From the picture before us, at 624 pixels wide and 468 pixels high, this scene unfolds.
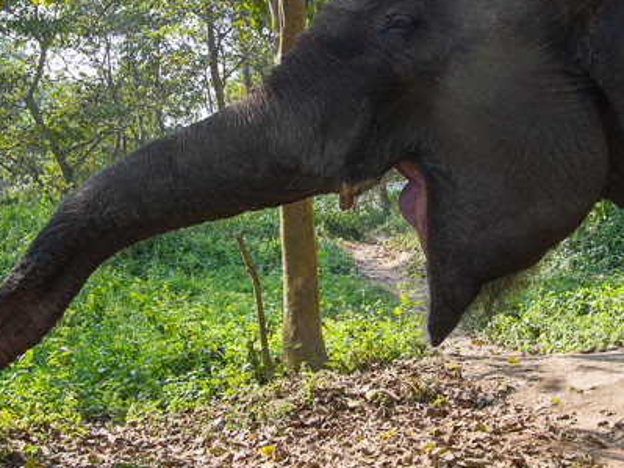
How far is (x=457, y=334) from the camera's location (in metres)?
12.5

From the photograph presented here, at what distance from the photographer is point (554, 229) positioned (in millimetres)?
2543

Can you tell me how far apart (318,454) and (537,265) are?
4070mm

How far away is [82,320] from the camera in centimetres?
1225

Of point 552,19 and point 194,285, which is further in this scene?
point 194,285

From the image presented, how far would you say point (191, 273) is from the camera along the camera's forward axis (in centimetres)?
1713

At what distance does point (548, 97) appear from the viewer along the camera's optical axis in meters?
2.50

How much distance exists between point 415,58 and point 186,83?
32.7 m

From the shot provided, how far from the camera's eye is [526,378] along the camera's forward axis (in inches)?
330

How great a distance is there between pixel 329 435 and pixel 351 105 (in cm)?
461

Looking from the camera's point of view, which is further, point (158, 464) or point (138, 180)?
point (158, 464)

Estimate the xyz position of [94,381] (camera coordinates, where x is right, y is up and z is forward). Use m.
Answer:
(-1.83, -1.24, 9.70)

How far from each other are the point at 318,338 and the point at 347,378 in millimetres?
509

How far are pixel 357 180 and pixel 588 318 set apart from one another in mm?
9388

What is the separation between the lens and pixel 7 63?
31.5 metres

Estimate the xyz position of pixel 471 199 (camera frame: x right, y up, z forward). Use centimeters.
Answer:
(37, 8, 257)

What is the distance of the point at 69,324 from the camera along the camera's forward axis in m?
12.1

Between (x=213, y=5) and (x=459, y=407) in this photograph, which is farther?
(x=213, y=5)

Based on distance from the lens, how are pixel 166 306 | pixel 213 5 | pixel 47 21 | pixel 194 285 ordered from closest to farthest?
pixel 166 306 → pixel 194 285 → pixel 47 21 → pixel 213 5

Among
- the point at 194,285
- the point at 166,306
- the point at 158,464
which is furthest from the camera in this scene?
the point at 194,285

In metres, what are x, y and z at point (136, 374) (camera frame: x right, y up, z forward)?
(-1.48, -1.19, 9.72)

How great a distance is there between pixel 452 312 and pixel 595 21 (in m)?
0.75

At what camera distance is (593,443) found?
6.36 m
